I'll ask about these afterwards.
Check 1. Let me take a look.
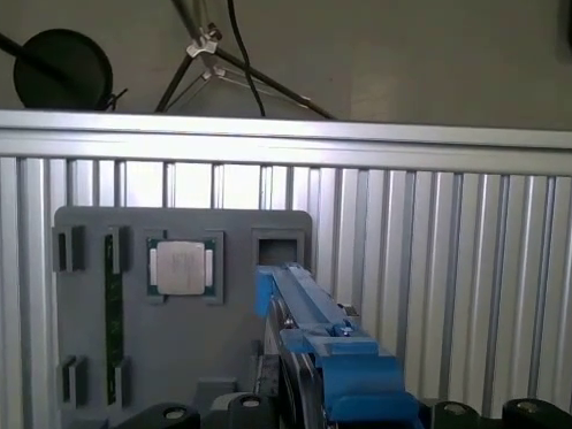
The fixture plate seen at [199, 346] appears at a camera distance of thirty-seven centimetres.
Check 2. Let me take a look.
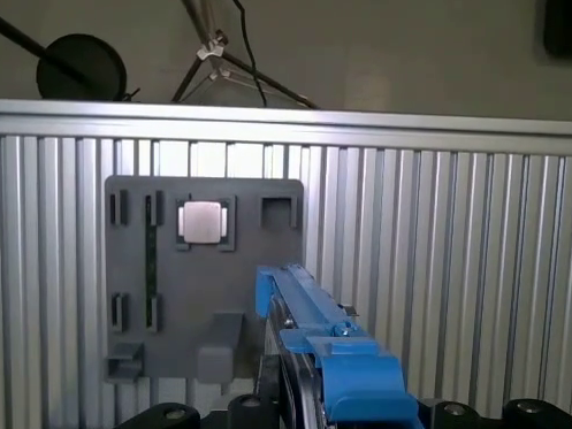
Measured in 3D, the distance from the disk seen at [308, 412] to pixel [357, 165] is forty centimetres.
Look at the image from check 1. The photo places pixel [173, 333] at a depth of thirty-seven centimetres.
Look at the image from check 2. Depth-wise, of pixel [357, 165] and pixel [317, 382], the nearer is pixel [317, 382].
